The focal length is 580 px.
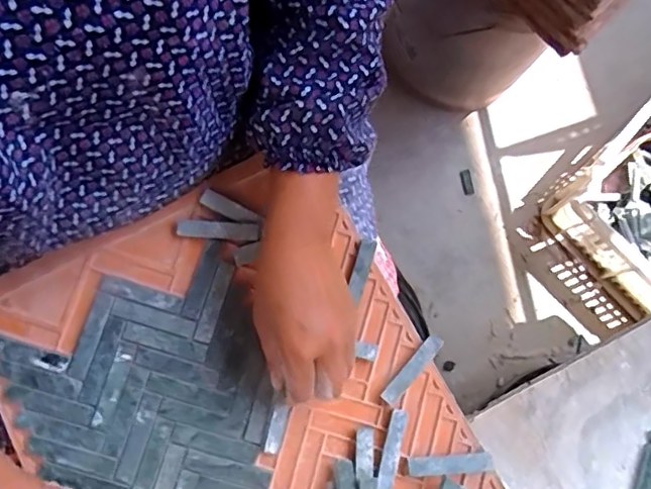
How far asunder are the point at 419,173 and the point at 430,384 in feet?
2.01

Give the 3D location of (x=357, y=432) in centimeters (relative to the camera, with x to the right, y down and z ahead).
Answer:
(2.5, 14.4, 44.0)

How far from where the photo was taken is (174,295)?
452mm

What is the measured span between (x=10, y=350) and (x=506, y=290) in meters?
0.79

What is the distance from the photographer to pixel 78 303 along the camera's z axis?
0.45 m

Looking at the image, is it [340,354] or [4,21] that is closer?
[4,21]

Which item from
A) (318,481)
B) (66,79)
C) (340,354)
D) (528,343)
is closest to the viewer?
(66,79)

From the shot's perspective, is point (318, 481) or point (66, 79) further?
point (318, 481)

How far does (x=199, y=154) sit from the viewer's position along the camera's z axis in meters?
0.41

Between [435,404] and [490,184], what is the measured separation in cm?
64.7

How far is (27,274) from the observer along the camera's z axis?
0.44 m

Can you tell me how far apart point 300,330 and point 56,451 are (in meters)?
0.20

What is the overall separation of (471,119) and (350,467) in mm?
754

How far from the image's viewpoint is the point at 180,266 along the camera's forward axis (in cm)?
46.1

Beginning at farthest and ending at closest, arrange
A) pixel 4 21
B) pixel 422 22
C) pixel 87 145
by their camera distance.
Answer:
pixel 422 22, pixel 87 145, pixel 4 21

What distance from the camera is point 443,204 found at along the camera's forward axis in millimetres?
1022

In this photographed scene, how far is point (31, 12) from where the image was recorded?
251mm

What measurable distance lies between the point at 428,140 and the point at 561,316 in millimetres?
378

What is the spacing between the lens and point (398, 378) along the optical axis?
463mm

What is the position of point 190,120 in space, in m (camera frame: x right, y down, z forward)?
(-0.084, -0.077, 0.358)

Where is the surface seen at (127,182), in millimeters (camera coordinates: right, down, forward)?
(-130, -41, 379)

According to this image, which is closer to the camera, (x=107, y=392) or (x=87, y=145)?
(x=87, y=145)

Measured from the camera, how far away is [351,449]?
0.44 m
